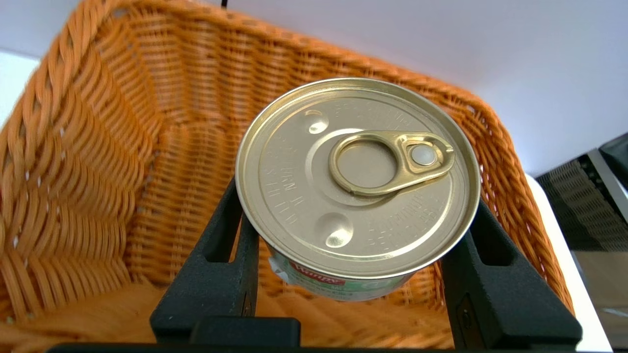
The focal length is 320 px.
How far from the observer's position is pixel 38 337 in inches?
3.86

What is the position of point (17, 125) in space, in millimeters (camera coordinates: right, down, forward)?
(-117, -21, 124)

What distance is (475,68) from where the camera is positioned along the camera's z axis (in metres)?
0.250

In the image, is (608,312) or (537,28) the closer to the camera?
(537,28)

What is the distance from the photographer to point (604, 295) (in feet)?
4.423

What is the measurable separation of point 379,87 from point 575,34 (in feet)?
0.699

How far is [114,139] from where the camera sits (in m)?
0.183

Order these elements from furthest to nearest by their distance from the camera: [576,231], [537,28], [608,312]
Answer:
1. [608,312]
2. [576,231]
3. [537,28]

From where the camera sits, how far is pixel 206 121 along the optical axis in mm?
244

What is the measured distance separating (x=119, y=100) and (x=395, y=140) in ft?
0.552

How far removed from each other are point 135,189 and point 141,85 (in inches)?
2.64

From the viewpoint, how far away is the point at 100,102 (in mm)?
169

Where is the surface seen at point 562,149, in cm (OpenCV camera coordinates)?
(27.6, -3.3, 35.4)

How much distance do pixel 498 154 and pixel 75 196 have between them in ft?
0.886

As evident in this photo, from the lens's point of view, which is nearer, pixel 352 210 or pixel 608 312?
pixel 352 210

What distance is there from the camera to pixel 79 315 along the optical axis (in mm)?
118

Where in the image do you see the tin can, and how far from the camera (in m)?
(357, 188), 0.089 m

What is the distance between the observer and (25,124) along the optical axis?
125 millimetres
